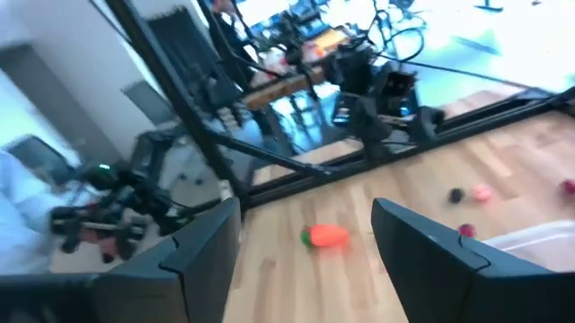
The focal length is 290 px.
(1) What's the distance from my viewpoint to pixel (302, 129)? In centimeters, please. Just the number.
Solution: 203.9
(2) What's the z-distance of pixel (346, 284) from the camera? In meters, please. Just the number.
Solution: 0.484
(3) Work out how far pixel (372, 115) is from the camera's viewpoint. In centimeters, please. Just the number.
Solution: 43.9
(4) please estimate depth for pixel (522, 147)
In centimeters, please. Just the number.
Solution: 57.3
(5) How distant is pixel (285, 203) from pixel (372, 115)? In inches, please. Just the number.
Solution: 15.0
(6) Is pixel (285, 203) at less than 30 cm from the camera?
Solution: no
